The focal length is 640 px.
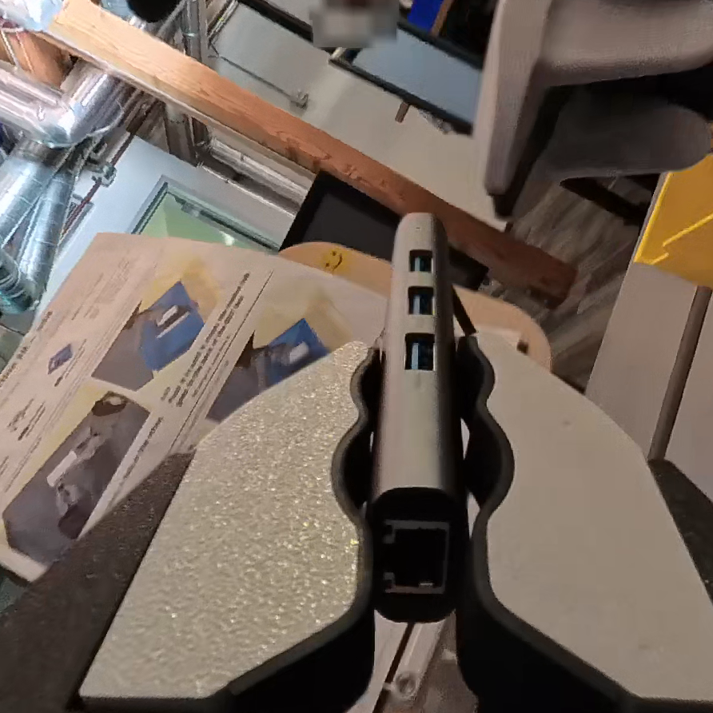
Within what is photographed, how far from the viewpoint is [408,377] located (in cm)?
11.0

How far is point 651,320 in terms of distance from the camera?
0.602 m

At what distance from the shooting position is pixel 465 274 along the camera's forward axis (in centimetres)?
105.3

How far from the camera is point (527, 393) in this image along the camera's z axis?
10.6cm

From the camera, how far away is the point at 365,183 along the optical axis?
3165mm

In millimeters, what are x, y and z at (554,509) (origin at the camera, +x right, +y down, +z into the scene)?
(27, 20, 82)

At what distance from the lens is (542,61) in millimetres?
167

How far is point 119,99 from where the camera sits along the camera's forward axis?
348.1cm

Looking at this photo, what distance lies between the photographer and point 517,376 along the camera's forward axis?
0.361 ft

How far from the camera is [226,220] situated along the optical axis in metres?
4.496
